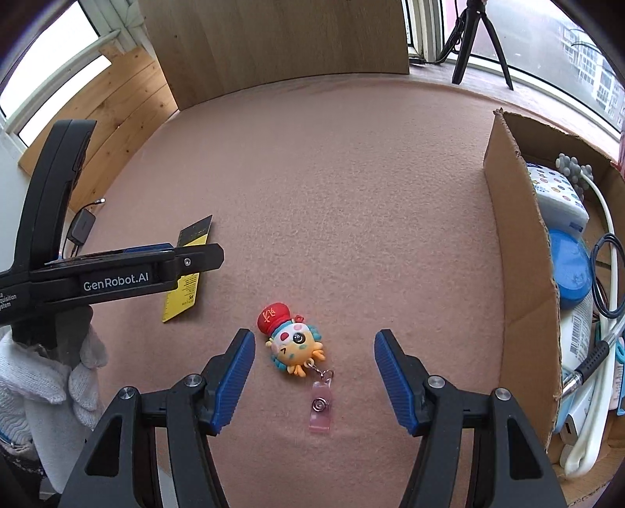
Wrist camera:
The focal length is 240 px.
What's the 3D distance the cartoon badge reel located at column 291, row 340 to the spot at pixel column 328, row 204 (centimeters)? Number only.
11.3
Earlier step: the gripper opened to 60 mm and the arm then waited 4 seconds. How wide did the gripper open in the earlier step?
The gripper opened to 60 mm.
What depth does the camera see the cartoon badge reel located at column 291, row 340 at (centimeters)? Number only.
13.1
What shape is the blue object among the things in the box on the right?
It looks round, like a disc or lid.
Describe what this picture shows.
Black gripper jaws with blue pads face a cartoon-faced badge reel on a pinkish-tan surface, with a cardboard box of assorted items on the right and another gripper and a gloved hand on the left.
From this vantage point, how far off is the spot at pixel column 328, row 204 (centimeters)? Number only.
19.0
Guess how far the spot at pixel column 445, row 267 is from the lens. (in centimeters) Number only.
14.5
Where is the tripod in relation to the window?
The black tripod is standing next to the window, at the back.
